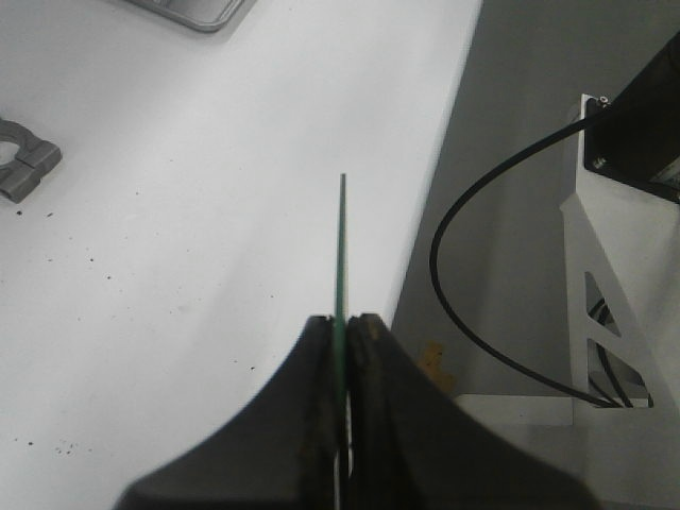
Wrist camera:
> Which is farther away in this picture, the point at column 194, row 138 or the point at column 593, row 104?
the point at column 593, row 104
> Which is farther away in this picture, the point at column 39, row 398 or the point at column 389, row 215?
the point at column 389, row 215
> Which is farther away in this picture, the point at column 250, row 56 or the point at column 103, row 187?
the point at column 250, row 56
> From the camera, how far is the point at column 14, row 248?
27.5 cm
> The point at column 389, row 215 from the point at column 593, row 104, distance?
22.2 cm
